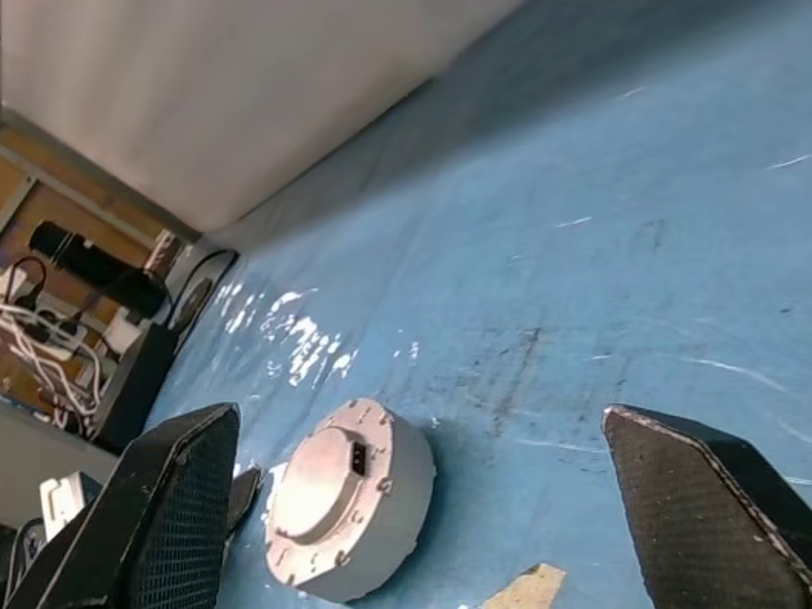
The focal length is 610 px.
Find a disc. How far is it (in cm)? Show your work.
Pixel: (343, 497)
Edge pixels: (315, 596), (384, 407)
Apparent size = √((384 − 315)² + (596 − 407)²) = 201 px
Real size ≈ 8.8 cm
Distance from the camera = focal length × real size ÷ apparent size = 610 × 8.8 ÷ 201 = 26.7 cm
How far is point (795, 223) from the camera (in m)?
0.20
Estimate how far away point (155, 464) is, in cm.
7.6
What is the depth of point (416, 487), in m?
0.26
